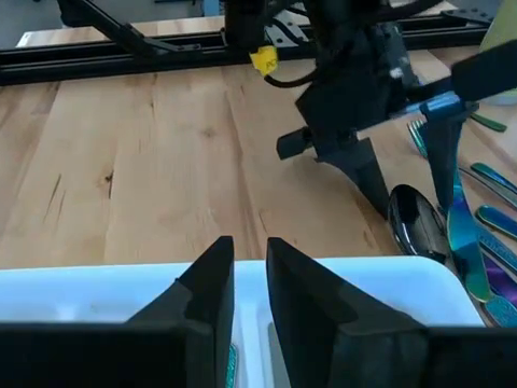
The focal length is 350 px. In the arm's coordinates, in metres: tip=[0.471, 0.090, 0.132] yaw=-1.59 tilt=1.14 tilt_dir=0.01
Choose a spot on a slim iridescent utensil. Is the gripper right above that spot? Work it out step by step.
Slim iridescent utensil: pixel (492, 217)
Where the gripper would land: below the image
Offset right in the image ≈ 0.209 m
Offset up in the image ≈ 0.126 m
Image right, in the arm's axes = (cos(yaw), sin(yaw)) = (cos(-1.59), sin(-1.59)) = (-0.019, -1.000)
Image up, in the arm's axes = (-sin(yaw), cos(yaw)) = (1.000, -0.019)
Move = offset right * image right + offset up * image up = 0.209 * (-0.019, -1.000) + 0.126 * (1.000, -0.019) = (0.122, -0.211) m
Target = tip + move = (0.471, 0.090) + (0.122, -0.211) = (0.593, -0.121) m
Length of the move = sqrt(0.122^2 + (-0.211)^2) = 0.244 m
Lined up (within 0.02 m)? 0.244 >= 0.02, so no
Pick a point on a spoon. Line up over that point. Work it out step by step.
Spoon: pixel (416, 221)
Where the gripper would land: below the image
Offset right in the image ≈ 0.131 m
Offset up in the image ≈ 0.108 m
Image right, in the arm's axes = (cos(yaw), sin(yaw)) = (cos(-1.59), sin(-1.59)) = (-0.019, -1.000)
Image up, in the arm's axes = (-sin(yaw), cos(yaw)) = (1.000, -0.019)
Move = offset right * image right + offset up * image up = 0.131 * (-0.019, -1.000) + 0.108 * (1.000, -0.019) = (0.106, -0.133) m
Target = tip + move = (0.471, 0.090) + (0.106, -0.133) = (0.577, -0.043) m
Length of the move = sqrt(0.106^2 + (-0.133)^2) = 0.170 m
Lined up before moving (within 0.02 m)? 0.170 >= 0.02, so no
